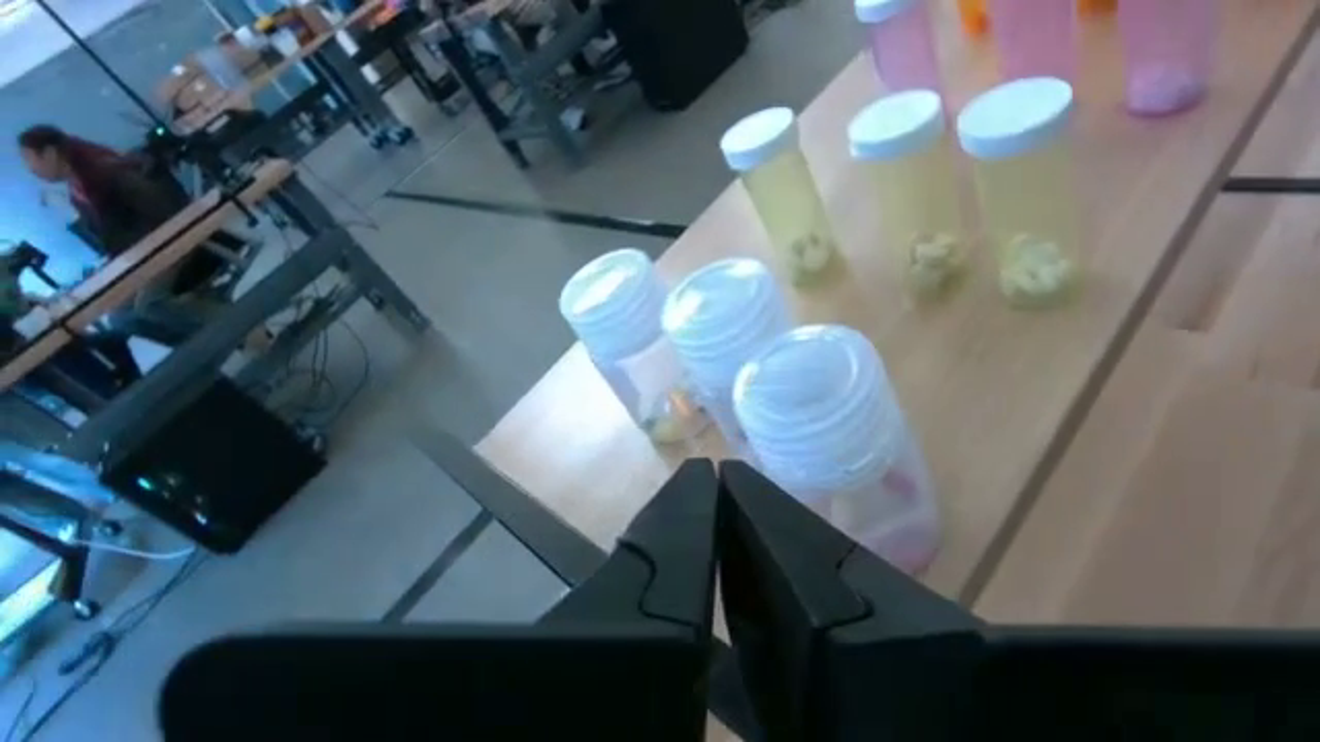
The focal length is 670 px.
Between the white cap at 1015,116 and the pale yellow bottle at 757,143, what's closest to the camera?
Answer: The white cap is nearer the lens.
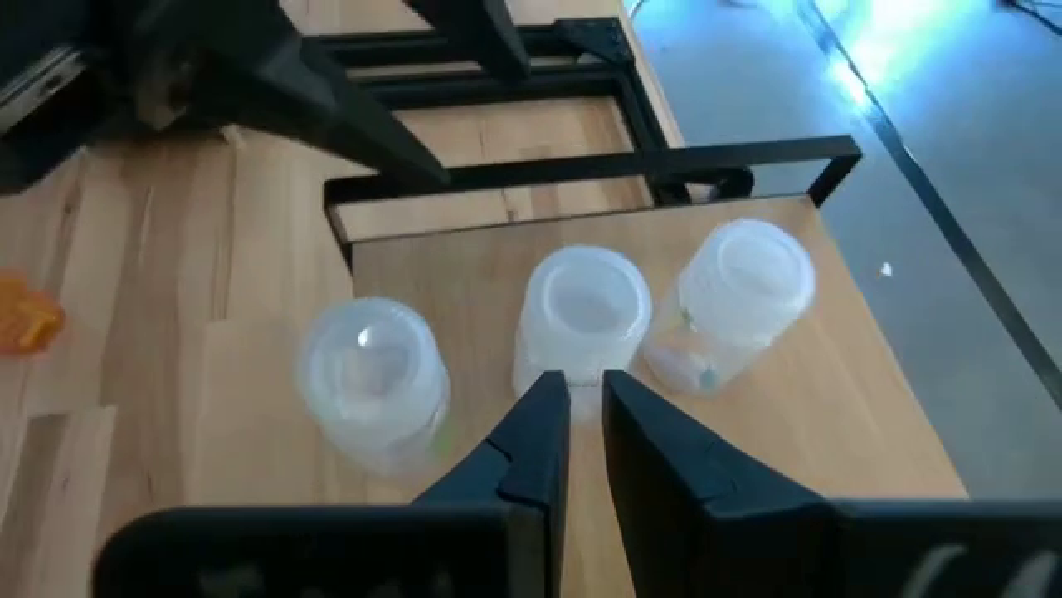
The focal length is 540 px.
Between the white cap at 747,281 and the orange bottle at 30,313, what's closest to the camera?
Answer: The white cap is nearer the lens.
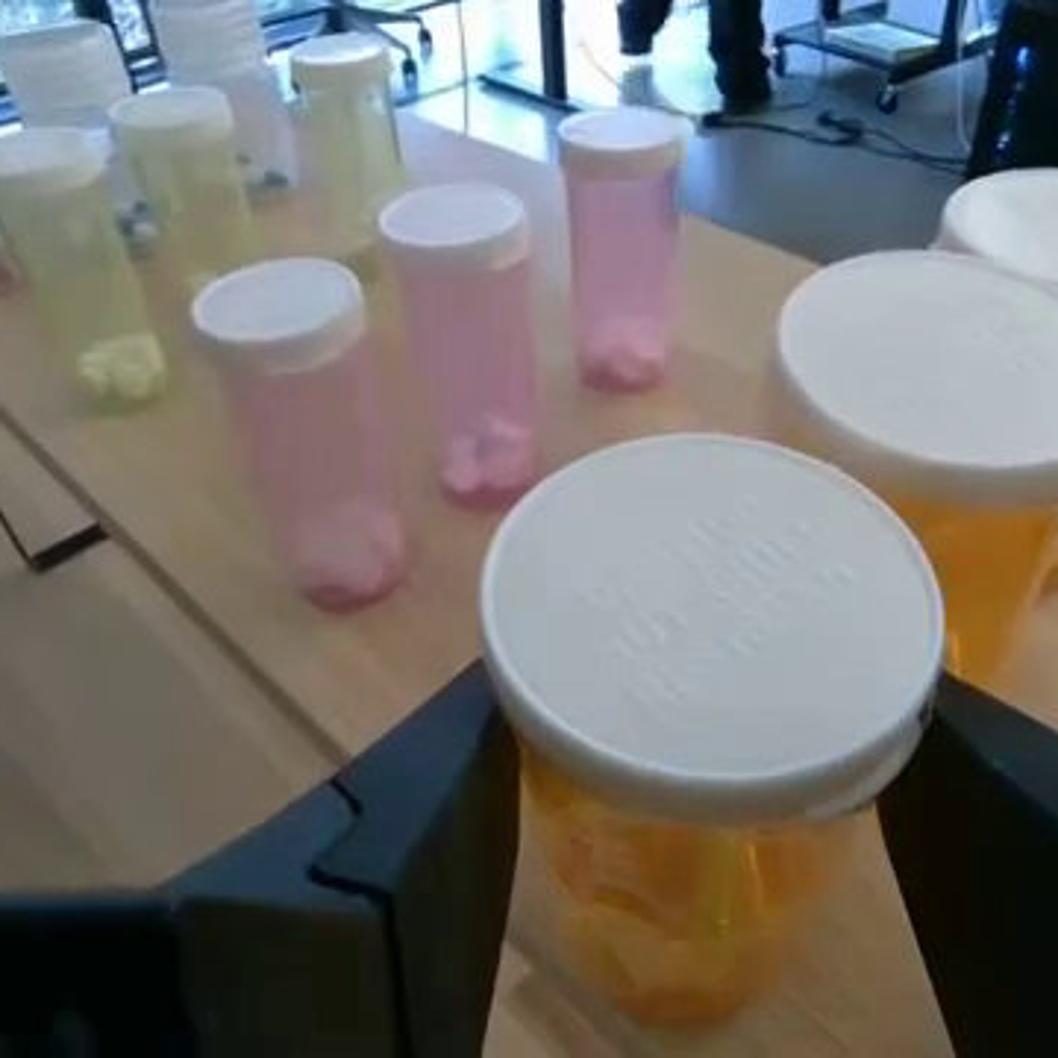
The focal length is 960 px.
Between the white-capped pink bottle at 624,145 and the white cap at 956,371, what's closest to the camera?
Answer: The white cap is nearer the lens.
